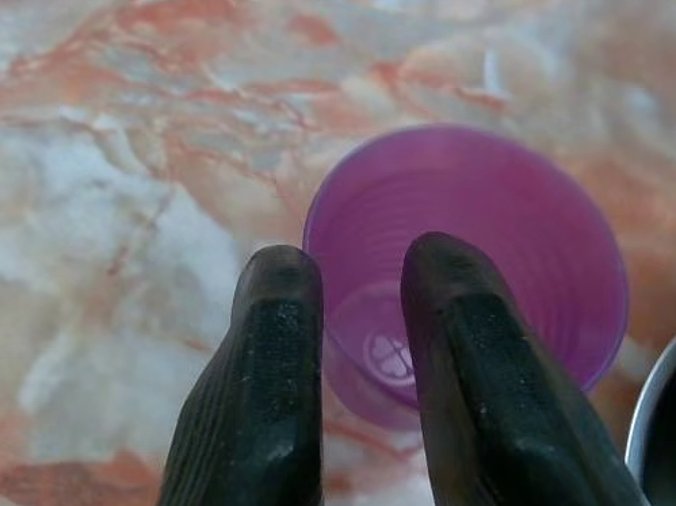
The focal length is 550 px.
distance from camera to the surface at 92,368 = 190 mm
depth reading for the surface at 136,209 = 220 mm
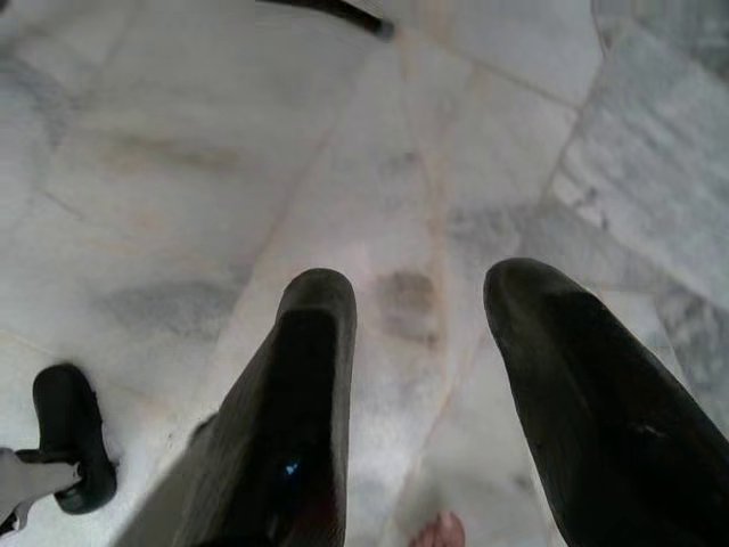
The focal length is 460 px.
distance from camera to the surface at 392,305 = 624 mm
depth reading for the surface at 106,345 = 605 mm
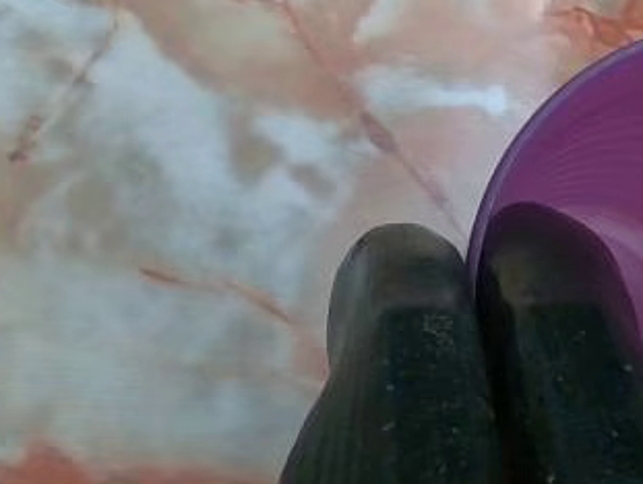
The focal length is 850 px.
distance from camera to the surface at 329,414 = 68 mm
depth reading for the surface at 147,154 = 199 mm
